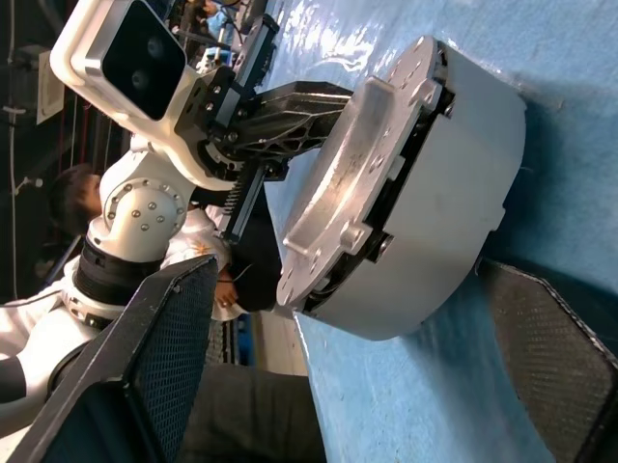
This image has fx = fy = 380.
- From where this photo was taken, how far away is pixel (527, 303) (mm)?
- About 78 mm.
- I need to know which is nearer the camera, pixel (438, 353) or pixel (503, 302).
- Looks like pixel (503, 302).
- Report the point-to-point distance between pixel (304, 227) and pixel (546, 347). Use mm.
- About 62 mm, straight-line.
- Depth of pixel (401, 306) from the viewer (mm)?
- Approximately 96 mm.
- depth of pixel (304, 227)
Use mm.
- Its depth is about 107 mm.
